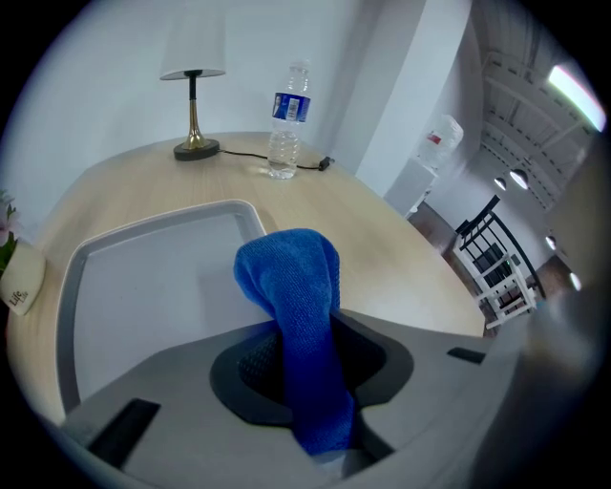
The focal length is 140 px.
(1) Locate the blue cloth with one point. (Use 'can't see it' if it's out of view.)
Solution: [291, 287]
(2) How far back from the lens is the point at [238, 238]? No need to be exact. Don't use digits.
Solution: One hundred forty-seven millimetres
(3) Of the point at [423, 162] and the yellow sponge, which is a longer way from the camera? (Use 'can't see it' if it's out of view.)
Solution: can't see it
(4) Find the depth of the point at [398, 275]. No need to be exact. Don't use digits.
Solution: Two hundred nine millimetres
